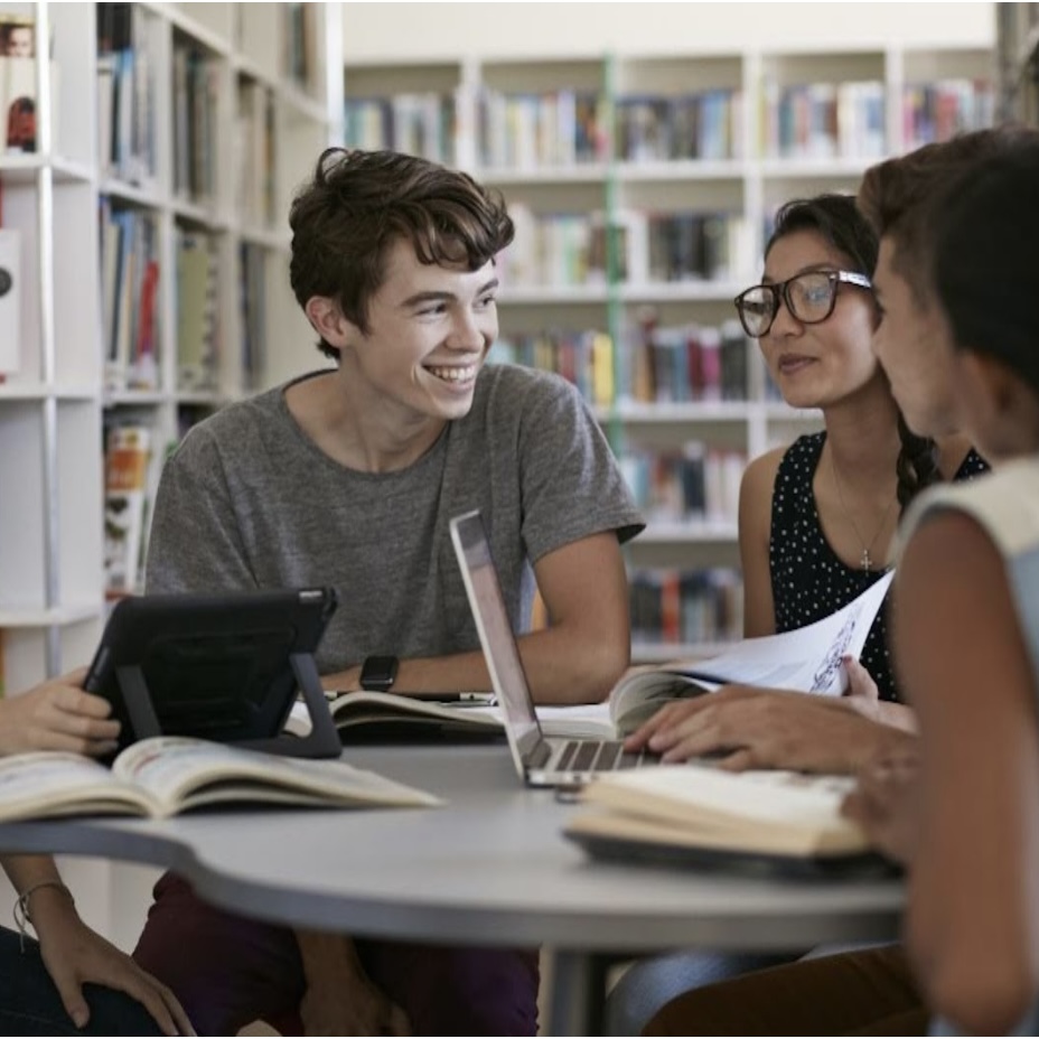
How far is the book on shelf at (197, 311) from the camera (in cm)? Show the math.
Edge pixels: (196, 232), (195, 391)
Actual span: about 33.1 cm
Span in pixels = sqrt((196 - 195)^2 + (391 - 232)^2) = 159 px
Focal length: about 1980 px
Depth = focal length * actual span / span in pixels = 1980 * 33.1 / 159 = 412.2 cm
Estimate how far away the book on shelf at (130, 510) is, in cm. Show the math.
Edge pixels: (128, 425), (124, 594)
Actual span: about 30.9 cm
Span in pixels = sqrt((128 - 124)^2 + (594 - 425)^2) = 169 px
Depth = focal length * actual span / span in pixels = 1980 * 30.9 / 169 = 362.0 cm
